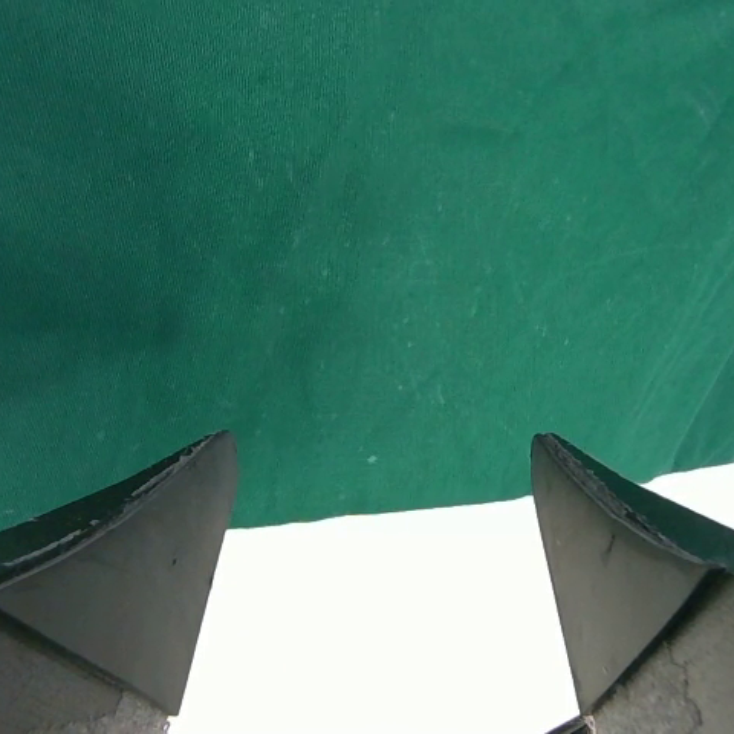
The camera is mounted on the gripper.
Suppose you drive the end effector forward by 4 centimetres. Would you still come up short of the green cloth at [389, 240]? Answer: Yes
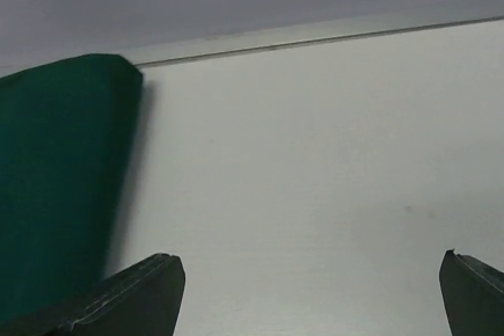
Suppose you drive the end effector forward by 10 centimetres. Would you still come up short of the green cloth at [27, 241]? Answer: Yes
